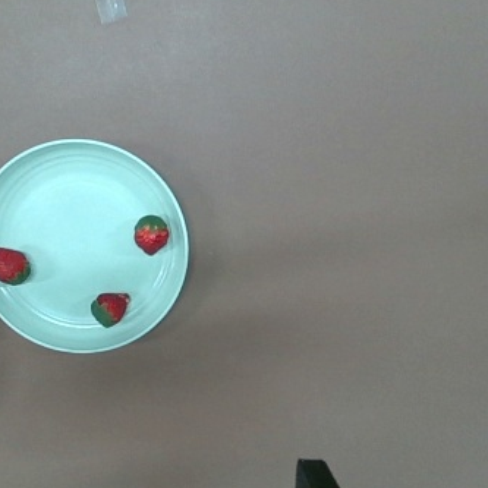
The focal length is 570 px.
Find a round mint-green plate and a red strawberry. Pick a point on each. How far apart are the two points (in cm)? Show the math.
Round mint-green plate: pixel (65, 202), depth: about 52.9 cm
Red strawberry: pixel (110, 305), depth: about 52.6 cm
Difference in the image plane: about 10.4 cm
Depth difference = 52.9 - 52.6 = 0.3 cm
Total distance = sqrt(difference in the image plane^2 + depth difference^2) = sqrt(10.4^2 + 0.3^2) = 10.4 cm
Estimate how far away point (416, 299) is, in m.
0.550
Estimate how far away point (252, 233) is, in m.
0.538
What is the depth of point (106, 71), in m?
0.506
